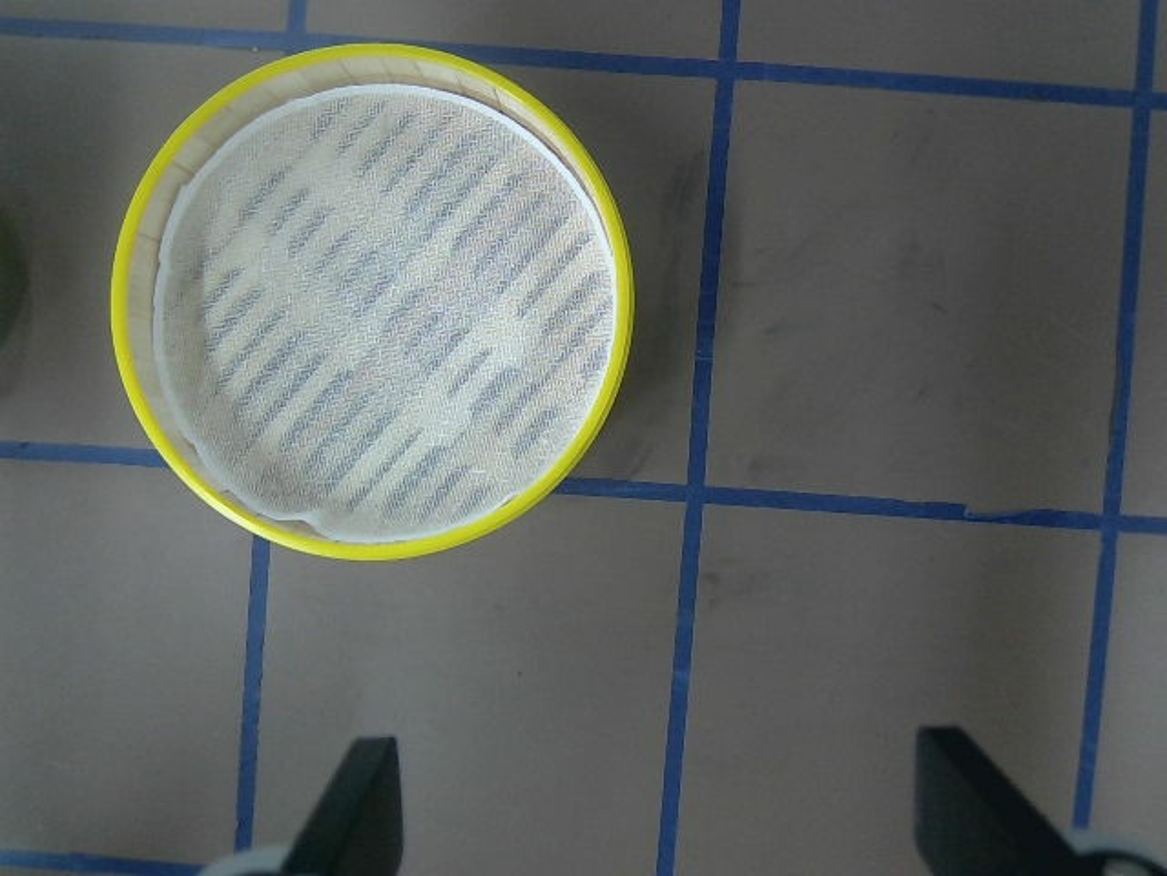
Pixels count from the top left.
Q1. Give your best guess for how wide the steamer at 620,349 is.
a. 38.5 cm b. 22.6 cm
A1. b

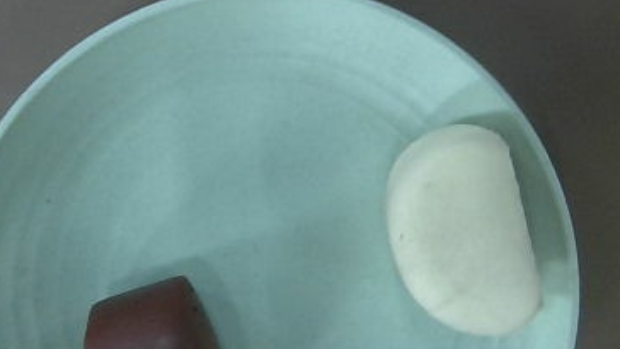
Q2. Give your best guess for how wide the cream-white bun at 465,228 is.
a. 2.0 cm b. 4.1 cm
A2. b

